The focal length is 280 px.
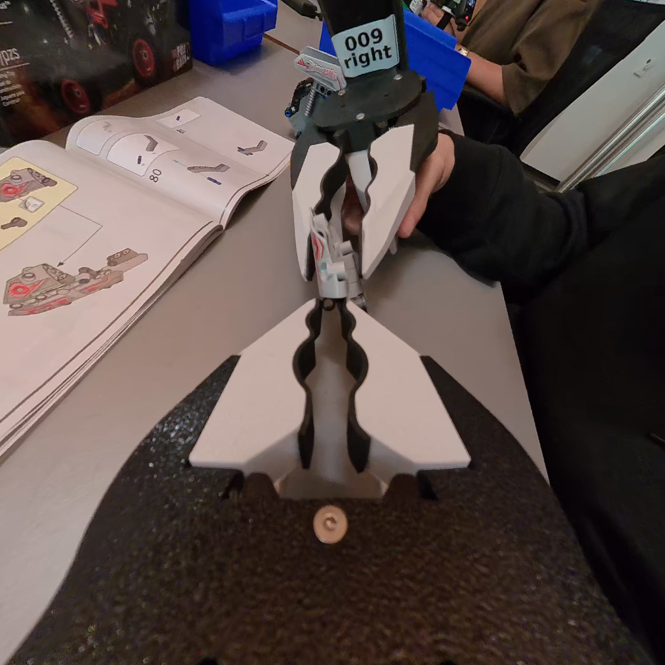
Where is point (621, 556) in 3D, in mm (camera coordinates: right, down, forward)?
(176, 137, 170)

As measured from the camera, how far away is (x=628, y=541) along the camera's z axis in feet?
0.551

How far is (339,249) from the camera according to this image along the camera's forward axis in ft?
0.485

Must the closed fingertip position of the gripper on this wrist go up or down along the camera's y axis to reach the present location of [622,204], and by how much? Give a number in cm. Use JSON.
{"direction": "up", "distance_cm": 10.1}

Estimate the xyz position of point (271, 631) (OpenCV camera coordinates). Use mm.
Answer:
(-9, 42, 39)

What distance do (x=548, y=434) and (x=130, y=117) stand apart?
0.440m

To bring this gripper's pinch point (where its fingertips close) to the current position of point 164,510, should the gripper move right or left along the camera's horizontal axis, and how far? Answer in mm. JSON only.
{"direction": "left", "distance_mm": 33}

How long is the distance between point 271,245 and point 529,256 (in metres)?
0.252

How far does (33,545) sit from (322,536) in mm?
132

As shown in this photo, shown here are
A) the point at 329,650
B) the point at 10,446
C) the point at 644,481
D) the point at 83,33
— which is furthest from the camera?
the point at 83,33

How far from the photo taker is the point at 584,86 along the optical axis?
0.866m

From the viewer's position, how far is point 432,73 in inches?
20.67

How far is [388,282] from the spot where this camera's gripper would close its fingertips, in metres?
0.121

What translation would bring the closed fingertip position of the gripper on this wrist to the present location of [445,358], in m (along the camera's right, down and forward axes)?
(0.093, 0.036, 0.076)

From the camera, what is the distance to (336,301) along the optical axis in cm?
14.5

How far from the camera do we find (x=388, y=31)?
0.172 meters

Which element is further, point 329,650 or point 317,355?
point 317,355

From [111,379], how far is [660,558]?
1.040 feet

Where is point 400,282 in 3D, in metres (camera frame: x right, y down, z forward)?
(0.065, -0.048, 0.263)

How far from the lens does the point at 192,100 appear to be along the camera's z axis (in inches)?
12.36

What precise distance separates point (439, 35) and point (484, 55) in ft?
1.522

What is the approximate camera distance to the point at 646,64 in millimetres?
2432

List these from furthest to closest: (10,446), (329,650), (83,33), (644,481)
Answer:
(83,33)
(644,481)
(10,446)
(329,650)

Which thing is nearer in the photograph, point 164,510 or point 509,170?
point 164,510

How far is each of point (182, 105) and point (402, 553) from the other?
41.9 centimetres

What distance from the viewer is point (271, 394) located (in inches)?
3.20
